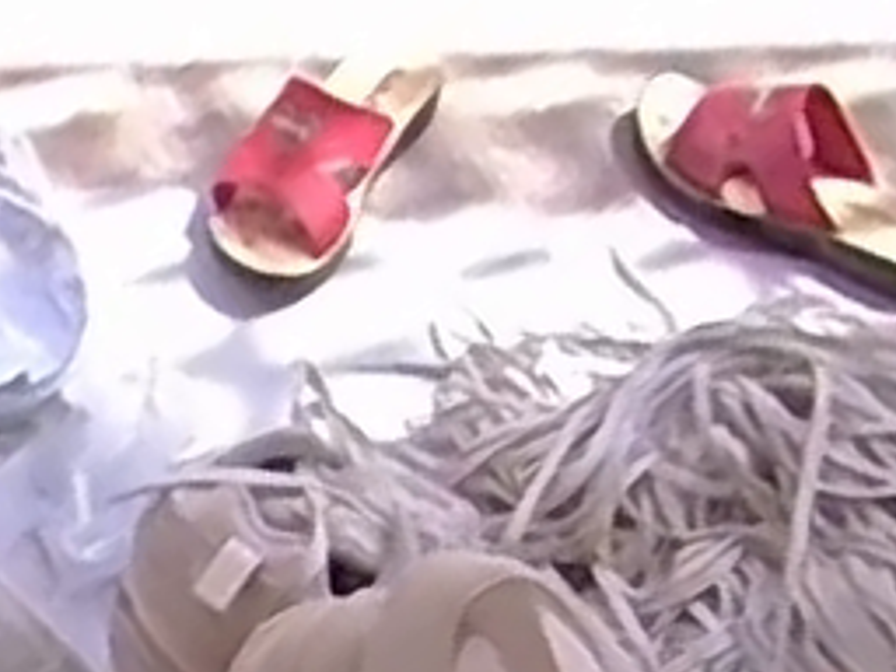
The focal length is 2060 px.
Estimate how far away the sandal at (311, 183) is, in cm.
129.2
